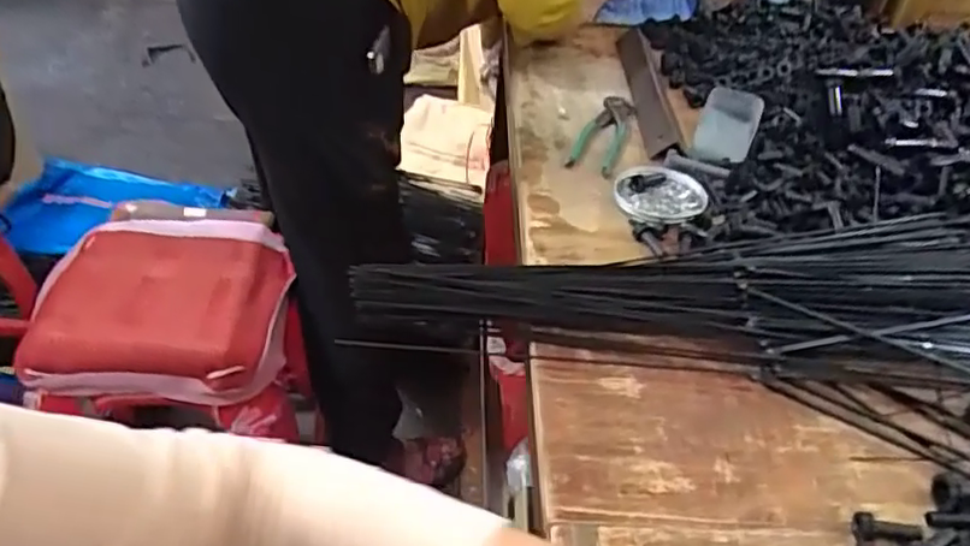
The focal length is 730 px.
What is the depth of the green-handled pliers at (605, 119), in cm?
81.8
